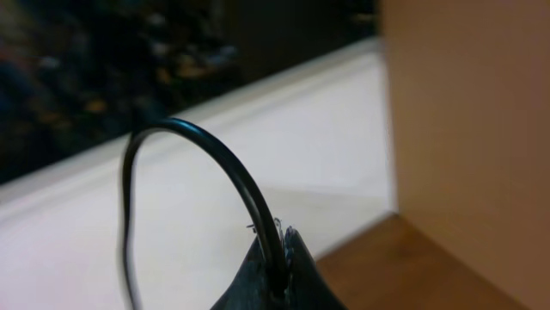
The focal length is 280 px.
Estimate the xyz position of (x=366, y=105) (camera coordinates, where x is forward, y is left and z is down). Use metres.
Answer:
(0.495, -0.167, -0.085)

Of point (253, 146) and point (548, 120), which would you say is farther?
point (253, 146)

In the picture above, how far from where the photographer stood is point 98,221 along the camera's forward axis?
0.371 meters

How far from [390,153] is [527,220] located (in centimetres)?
24.0

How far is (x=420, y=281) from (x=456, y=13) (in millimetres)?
440

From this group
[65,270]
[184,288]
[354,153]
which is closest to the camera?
[65,270]

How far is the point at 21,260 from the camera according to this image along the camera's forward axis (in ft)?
1.140

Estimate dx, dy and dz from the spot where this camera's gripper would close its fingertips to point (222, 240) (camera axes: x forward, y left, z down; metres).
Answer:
(0.376, 0.085, 0.112)

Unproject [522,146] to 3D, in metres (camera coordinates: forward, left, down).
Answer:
(0.337, -0.305, -0.008)

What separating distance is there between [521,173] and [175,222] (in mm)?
475

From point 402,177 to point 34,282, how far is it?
0.631m

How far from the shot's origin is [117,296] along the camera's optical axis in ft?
1.394

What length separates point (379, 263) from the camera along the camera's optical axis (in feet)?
1.808

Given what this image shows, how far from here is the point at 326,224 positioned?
1.868 ft

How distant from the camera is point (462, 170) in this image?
42.9 centimetres

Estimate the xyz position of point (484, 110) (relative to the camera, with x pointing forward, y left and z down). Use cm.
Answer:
(35.8, -27.5, -5.5)

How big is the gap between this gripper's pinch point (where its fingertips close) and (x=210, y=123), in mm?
319

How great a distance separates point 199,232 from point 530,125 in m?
0.461

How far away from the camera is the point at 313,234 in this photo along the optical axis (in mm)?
564

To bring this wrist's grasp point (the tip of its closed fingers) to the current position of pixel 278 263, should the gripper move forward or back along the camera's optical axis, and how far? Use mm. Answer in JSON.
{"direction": "back", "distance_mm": 20}

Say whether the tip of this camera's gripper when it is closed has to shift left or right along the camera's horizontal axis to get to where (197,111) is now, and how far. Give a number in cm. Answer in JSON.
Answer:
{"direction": "left", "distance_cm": 10.9}

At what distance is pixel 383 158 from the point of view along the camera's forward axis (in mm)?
569

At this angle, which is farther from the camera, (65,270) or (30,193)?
(65,270)

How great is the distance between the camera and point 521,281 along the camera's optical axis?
0.423 meters

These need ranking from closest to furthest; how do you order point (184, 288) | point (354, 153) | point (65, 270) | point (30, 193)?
point (30, 193) < point (65, 270) < point (184, 288) < point (354, 153)

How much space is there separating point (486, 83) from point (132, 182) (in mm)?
469

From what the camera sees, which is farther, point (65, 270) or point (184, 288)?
point (184, 288)
